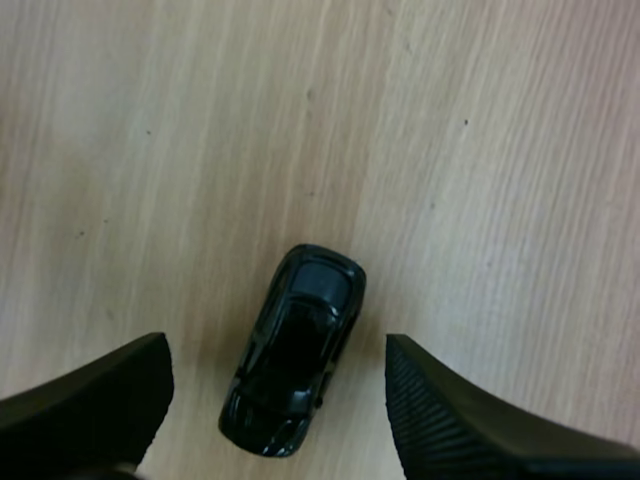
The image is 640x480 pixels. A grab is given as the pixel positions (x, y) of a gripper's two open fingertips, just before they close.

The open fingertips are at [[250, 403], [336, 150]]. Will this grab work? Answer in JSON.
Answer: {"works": false, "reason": "finger_hits_object"}

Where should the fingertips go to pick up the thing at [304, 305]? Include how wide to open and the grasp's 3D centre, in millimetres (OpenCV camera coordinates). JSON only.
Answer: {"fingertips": [[219, 316], [365, 372]], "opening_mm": 51, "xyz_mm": [-10, 33, 127]}

